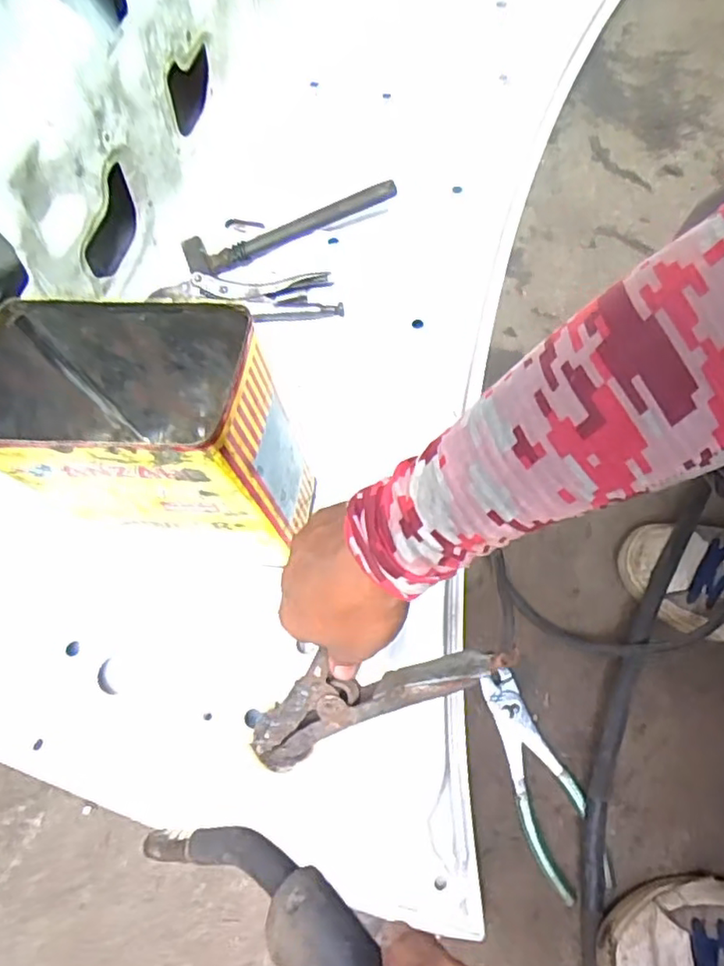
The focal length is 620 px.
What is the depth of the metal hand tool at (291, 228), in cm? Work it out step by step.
Opposite edges: (184, 257), (396, 194)
Physical span across the line of sight: about 25.8 cm
Apparent span = sqrt((396 - 184)^2 + (257 - 194)^2) = 221 px
Depth = focal length * physical span / apparent span = 620 * 25.8 / 221 = 72.4 cm
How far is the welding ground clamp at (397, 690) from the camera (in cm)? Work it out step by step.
Opposite edges: (263, 765), (505, 654)
Physical span across the line of sight: about 17.7 cm
Apparent span = sqrt((505 - 263)^2 + (765 - 654)^2) = 266 px
Depth = focal length * physical span / apparent span = 620 * 17.7 / 266 = 41.3 cm
